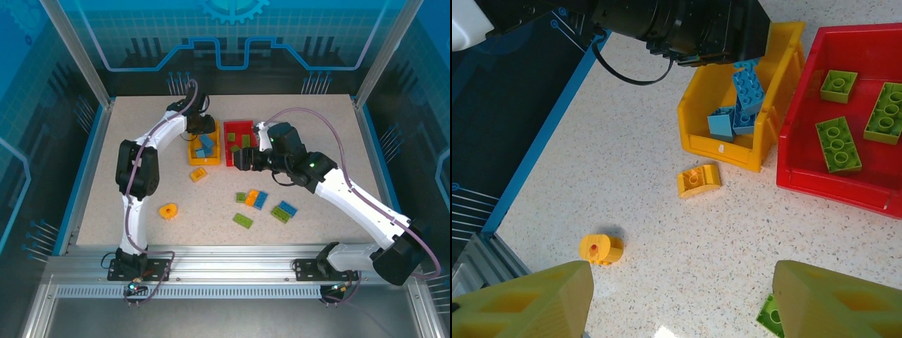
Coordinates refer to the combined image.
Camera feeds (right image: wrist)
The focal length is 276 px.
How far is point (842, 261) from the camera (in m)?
0.28
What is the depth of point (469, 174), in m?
0.60
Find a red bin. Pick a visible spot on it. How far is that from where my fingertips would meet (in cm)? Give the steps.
Where the fingertips would meet: pixel (681, 274), depth ≈ 9.3 cm
Red bin: pixel (846, 191), depth ≈ 27.1 cm
Forward = object depth − fingertip depth = 27.1 − 9.3 = 17.8 cm
Right of the fingertips ≈ 16.5 cm
Down from the fingertips ≈ -1.5 cm
Distance = √(forward² + right² + down²) = √(17.8² + 16.5² + (-1.5)²) = 24.3 cm
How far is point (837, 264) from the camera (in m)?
0.28
